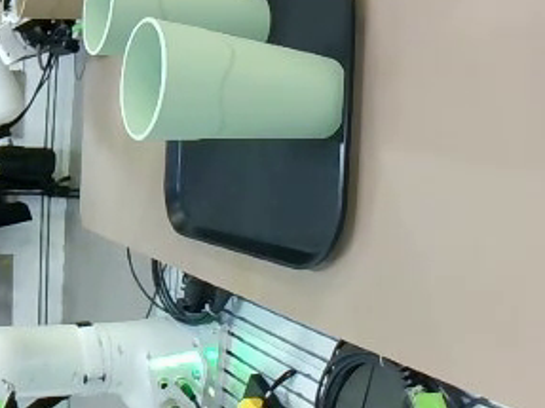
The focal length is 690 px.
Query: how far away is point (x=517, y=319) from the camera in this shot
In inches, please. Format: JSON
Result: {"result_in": 15.2}
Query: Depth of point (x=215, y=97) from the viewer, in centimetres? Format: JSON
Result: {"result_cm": 46.1}
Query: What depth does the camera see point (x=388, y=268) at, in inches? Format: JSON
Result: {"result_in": 19.2}
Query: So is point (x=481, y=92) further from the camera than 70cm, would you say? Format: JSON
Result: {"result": false}
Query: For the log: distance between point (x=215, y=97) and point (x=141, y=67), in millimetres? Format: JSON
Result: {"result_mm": 82}
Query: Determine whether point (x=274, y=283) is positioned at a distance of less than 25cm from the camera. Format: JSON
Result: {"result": false}
